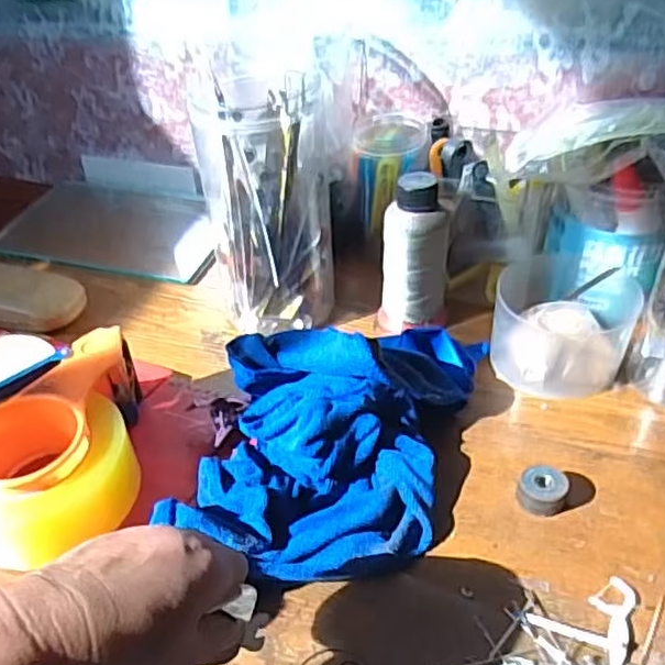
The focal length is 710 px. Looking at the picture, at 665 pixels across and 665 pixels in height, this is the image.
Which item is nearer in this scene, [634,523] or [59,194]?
[634,523]

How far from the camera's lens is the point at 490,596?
0.40m

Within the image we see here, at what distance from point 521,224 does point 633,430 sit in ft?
0.59

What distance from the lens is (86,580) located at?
24.7 centimetres

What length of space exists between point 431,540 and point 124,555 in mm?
219

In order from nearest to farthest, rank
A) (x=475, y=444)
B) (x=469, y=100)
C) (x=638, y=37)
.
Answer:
(x=475, y=444)
(x=638, y=37)
(x=469, y=100)

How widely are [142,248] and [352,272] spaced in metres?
0.29

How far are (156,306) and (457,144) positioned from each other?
29.1 centimetres

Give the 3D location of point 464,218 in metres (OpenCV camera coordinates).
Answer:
(0.110, -0.095, 0.641)

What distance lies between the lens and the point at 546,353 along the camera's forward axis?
1.732 feet

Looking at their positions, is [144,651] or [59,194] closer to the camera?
[144,651]

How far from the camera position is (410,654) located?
372 mm

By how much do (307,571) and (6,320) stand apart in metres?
0.39

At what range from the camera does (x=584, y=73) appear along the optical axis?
599 millimetres

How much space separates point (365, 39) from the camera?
64.3cm

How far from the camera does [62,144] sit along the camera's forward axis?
82.8 cm

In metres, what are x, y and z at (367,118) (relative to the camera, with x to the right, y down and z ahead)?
(0.028, -0.191, 0.676)

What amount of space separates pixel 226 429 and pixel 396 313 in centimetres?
19.4

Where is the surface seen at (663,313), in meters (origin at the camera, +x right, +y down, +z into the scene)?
(0.216, -0.009, 0.500)

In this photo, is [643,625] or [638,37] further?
[638,37]

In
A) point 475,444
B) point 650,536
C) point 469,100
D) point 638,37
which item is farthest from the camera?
point 469,100

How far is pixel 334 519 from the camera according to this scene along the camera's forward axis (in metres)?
0.42

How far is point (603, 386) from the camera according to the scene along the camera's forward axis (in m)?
0.54
